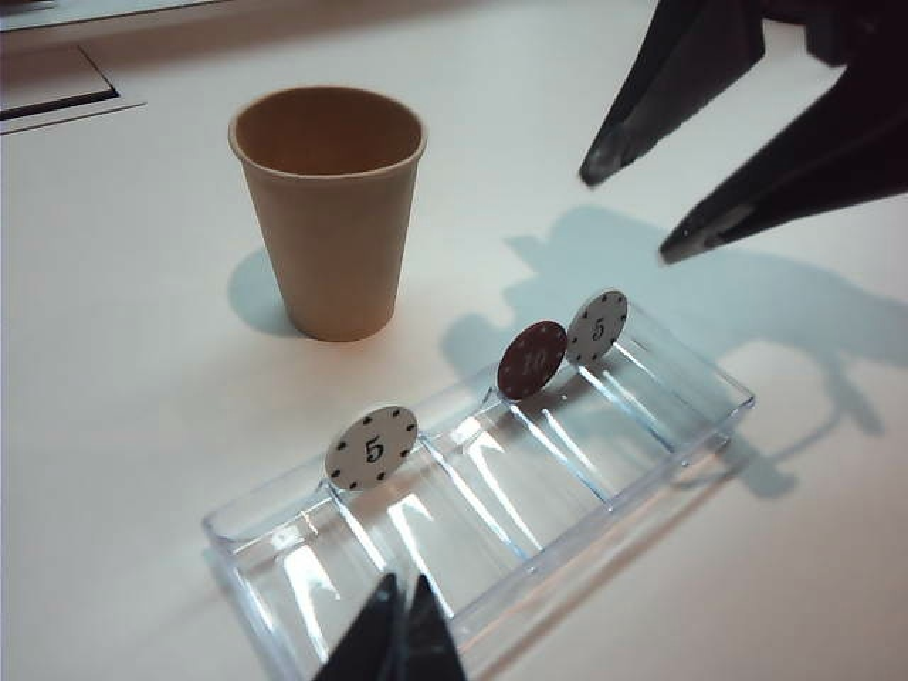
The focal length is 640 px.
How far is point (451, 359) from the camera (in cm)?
29.7
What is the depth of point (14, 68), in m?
0.441
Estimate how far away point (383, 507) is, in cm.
23.9
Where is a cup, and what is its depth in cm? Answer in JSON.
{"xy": [329, 155], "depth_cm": 28.7}
